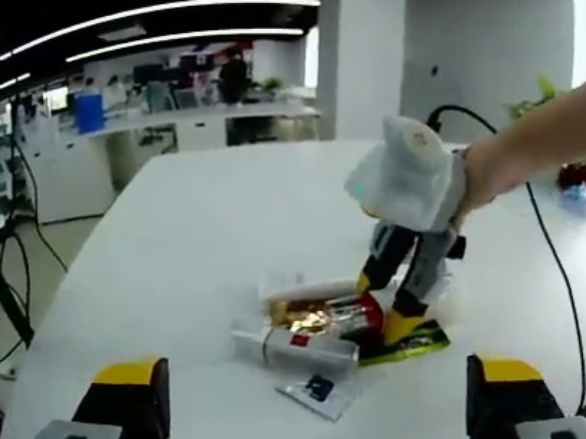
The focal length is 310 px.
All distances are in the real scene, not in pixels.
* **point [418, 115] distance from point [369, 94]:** 87 cm
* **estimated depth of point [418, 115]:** 320 cm
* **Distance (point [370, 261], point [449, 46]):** 324 cm
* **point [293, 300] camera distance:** 33 cm
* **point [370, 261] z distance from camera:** 30 cm
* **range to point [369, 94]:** 271 cm
